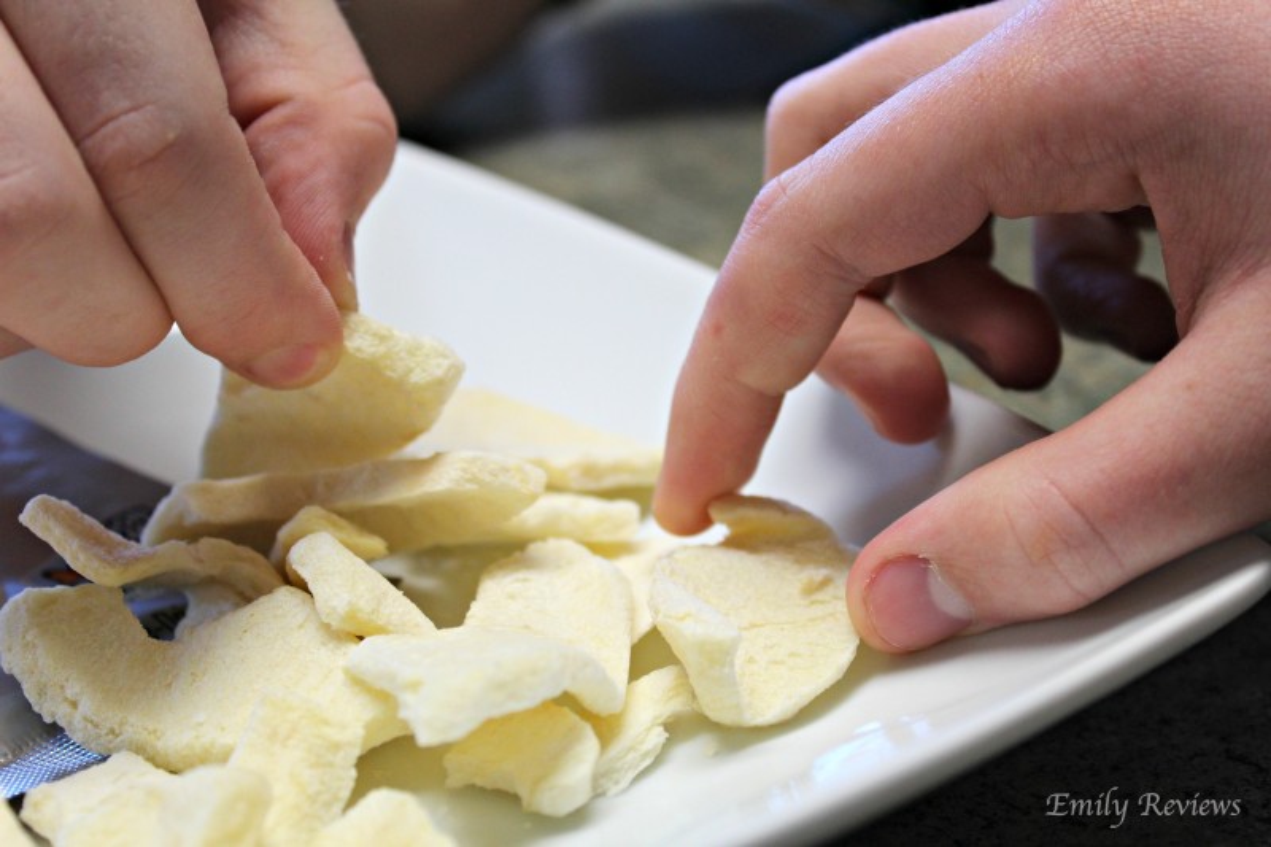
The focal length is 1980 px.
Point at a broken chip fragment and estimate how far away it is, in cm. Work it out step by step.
Location: (757, 612)
Endpoints: (750, 725), (764, 499)
Apparent size = √((764 - 750)² + (725 - 499)²) = 226 px
True size ≈ 2.8 cm
Distance = focal length · true size / apparent size = 1980 · 2.8 / 226 = 24.5 cm
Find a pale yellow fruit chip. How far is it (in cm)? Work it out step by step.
Location: (359, 501)
Endpoints: (153, 517), (540, 488)
Apparent size = √((540 - 153)² + (517 - 488)²) = 388 px
True size ≈ 5.1 cm
Distance = focal length · true size / apparent size = 1980 · 5.1 / 388 = 26.0 cm
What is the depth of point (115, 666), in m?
0.236
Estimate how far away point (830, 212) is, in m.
0.246
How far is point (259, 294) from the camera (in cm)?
24.1
